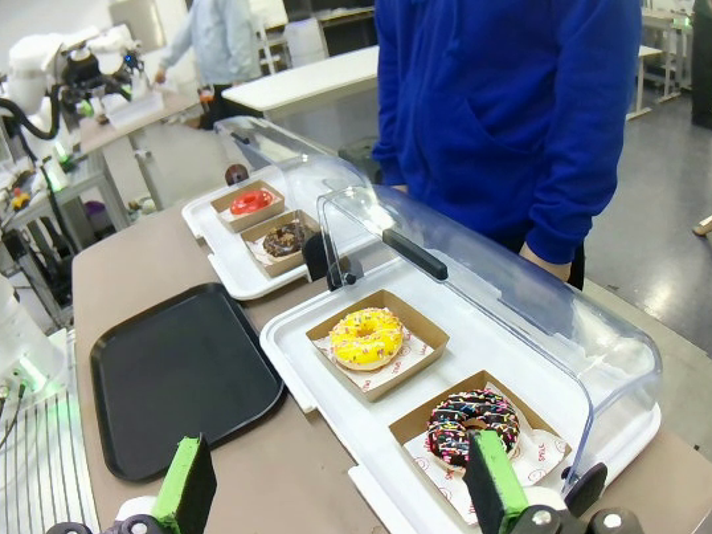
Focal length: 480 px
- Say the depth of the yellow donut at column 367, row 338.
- 588 mm from the camera.
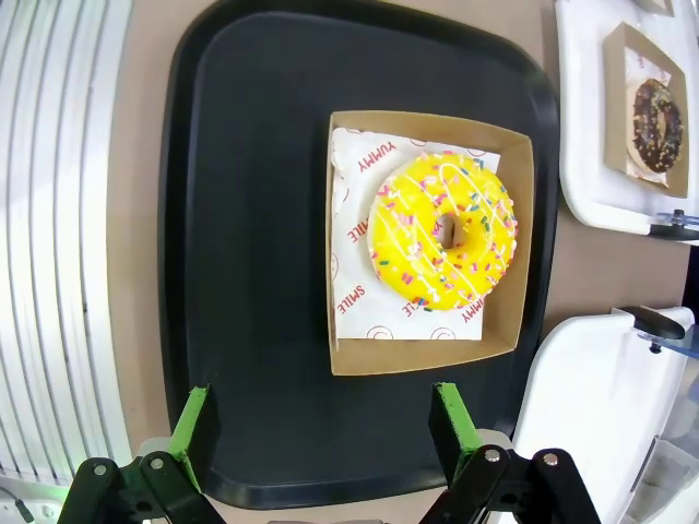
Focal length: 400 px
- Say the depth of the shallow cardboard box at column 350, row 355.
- 234 mm from the camera.
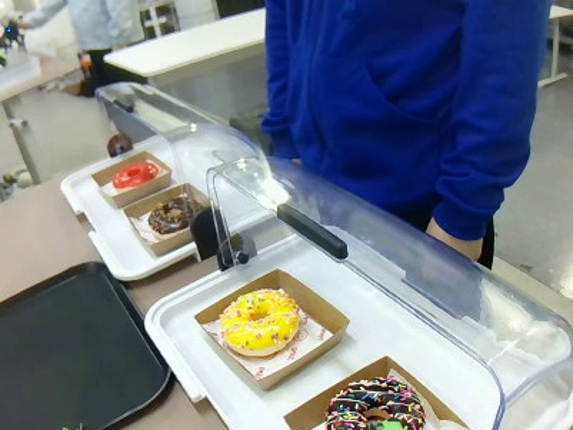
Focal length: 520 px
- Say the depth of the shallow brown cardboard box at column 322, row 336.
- 576 mm from the camera.
